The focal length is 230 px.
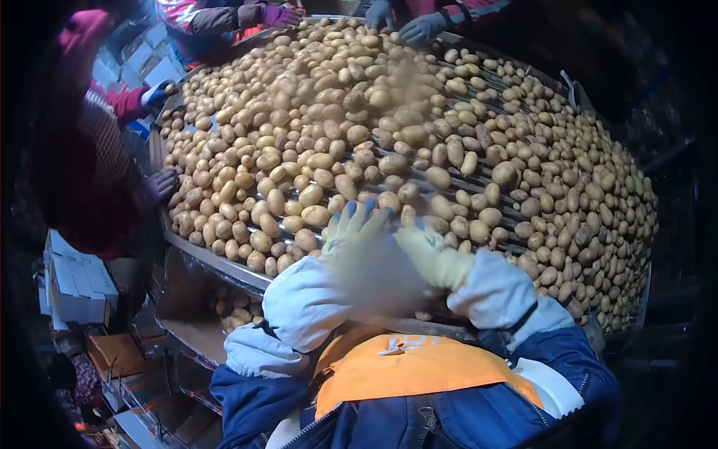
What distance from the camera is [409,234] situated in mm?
385

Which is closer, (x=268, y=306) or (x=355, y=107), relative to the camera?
(x=268, y=306)

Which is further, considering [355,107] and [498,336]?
[355,107]

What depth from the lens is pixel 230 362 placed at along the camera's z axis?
25.1 centimetres

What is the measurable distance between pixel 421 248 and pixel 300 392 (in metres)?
0.27

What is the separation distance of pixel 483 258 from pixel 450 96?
0.51 meters

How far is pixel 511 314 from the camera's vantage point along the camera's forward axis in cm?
25.8

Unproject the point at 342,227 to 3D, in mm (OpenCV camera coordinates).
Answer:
(-30, 12, 396)

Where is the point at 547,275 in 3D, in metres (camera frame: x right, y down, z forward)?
(0.429, 0.126, 0.382)

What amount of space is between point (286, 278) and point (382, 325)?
0.21 metres

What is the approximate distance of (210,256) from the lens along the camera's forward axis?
46.1 cm

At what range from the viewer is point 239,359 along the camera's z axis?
24.4 cm

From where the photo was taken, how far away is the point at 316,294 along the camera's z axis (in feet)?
0.99

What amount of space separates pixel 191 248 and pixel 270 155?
1.019 feet

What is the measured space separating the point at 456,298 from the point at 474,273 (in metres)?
0.05

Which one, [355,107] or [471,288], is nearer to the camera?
[471,288]

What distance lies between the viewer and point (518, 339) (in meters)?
0.24

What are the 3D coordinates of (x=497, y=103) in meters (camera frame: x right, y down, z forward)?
(0.455, -0.386, 0.589)

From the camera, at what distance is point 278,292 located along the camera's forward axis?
298mm

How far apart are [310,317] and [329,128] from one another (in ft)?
1.37

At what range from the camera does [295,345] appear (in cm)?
27.5
